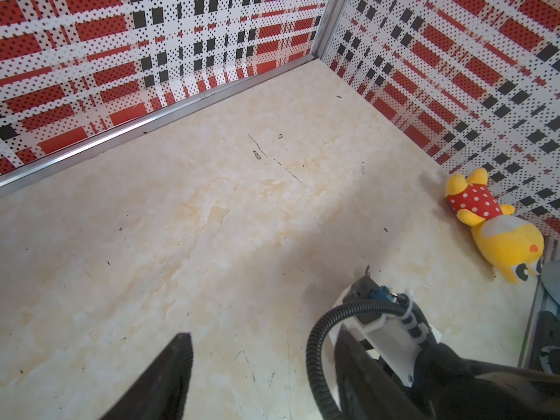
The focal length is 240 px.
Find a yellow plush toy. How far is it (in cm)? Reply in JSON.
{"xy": [509, 239], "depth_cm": 42.8}
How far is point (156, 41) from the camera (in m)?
0.413
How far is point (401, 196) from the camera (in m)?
0.512
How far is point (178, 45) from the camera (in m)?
0.446
